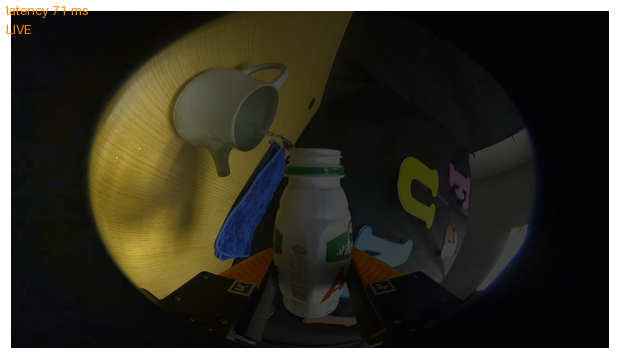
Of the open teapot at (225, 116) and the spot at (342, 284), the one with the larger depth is the spot at (342, 284).
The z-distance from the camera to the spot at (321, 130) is 58.1 cm.
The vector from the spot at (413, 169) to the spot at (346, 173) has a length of 33.8 cm.
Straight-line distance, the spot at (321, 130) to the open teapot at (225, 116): 55.9 cm.
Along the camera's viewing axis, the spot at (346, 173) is 52.2 cm out.
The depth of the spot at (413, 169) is 55.8 cm.
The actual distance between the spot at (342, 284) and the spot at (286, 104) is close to 40.1 cm.
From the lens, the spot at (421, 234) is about 49.3 cm away.
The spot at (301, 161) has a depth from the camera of 8.2 cm.
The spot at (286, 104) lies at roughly 32.4 cm from the camera.
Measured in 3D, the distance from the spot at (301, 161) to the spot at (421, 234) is 69.9 cm.
